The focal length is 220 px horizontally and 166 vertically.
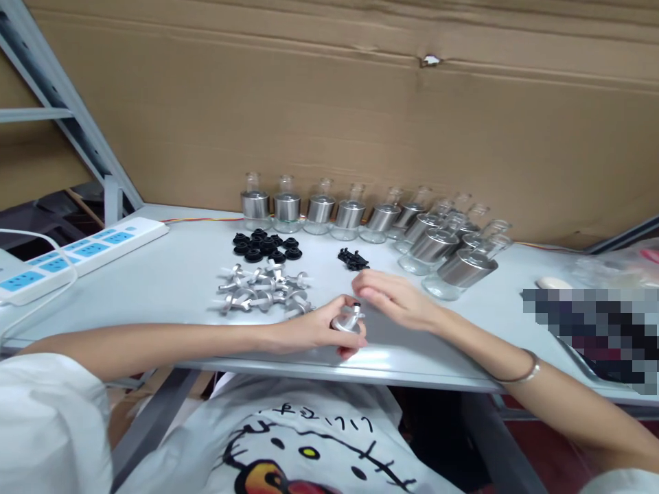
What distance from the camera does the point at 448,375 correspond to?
0.267m

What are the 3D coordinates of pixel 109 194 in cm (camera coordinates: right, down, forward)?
(-46.4, -14.5, 42.5)

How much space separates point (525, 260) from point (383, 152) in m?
0.433

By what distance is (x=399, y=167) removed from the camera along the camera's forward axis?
0.432m

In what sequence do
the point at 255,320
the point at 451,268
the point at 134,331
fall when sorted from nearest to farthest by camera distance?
the point at 134,331, the point at 255,320, the point at 451,268

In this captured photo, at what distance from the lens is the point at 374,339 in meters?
0.279

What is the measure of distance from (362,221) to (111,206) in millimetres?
542

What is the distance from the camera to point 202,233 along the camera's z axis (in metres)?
0.420

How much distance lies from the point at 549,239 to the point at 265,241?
0.665m

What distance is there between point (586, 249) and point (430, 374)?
0.657 meters

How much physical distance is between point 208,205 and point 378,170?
42.9 centimetres

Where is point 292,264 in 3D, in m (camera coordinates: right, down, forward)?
(-0.067, 0.040, 0.386)

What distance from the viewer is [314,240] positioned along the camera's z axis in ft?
1.519

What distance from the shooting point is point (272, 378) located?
36.7 cm

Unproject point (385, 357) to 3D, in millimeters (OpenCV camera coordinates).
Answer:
(68, 178, 271)

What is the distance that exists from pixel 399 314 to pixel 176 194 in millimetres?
631

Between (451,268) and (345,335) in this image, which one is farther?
(451,268)

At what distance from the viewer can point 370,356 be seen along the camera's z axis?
0.888ft

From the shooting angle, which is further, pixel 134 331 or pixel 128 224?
pixel 128 224

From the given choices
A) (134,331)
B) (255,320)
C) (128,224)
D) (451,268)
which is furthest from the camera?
(128,224)

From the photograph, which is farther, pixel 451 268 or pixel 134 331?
pixel 451 268

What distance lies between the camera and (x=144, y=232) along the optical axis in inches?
14.42

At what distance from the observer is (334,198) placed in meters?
0.432
